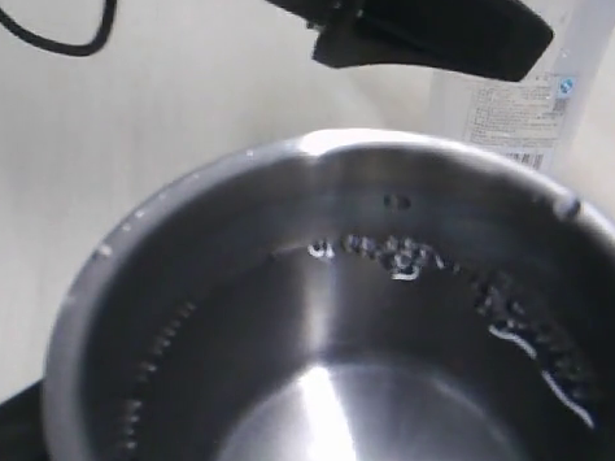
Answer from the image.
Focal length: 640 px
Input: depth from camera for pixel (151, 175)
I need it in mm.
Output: 315 millimeters
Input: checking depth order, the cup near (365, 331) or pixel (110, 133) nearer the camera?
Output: The cup near (365, 331)
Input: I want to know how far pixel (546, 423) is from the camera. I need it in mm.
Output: 90 millimeters
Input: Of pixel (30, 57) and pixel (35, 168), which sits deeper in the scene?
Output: Pixel (30, 57)
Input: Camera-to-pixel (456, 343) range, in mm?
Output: 103 millimeters
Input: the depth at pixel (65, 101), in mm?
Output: 364 millimeters
